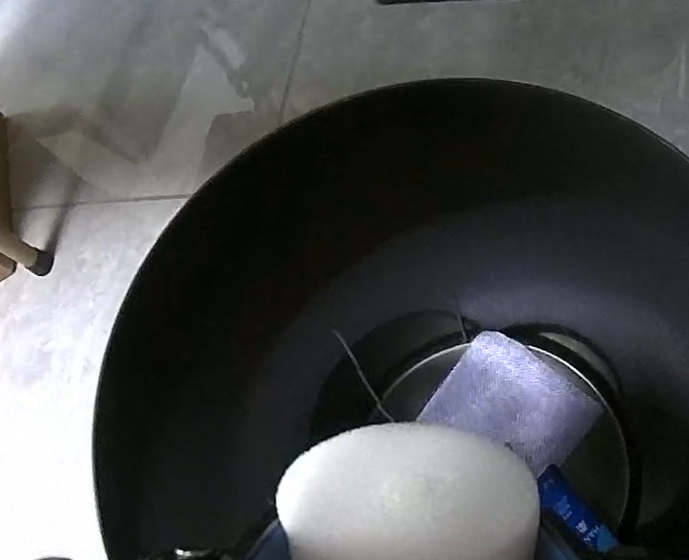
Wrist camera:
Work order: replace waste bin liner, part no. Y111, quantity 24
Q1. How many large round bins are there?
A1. There is one large round bin.

Q2. How much more remote from the camera is pixel 10,496 than the white foam puck at 409,543? A rough figure will do.
A2. Approximately 16 in.

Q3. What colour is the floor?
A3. Grey

Q4. Need depth of pixel 320,269 from the camera. A rough figure will do.
A4. Approximately 11 in.

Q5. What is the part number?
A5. The part number is Y111.

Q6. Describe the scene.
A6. The camera looks down into a large black round container on a grey tiled floor. Inside are a pale purple rectangular piece and a small blue item, with a white rounded foam-like pad in the foreground. Part of a leg with a dark tip shows at the left edge.

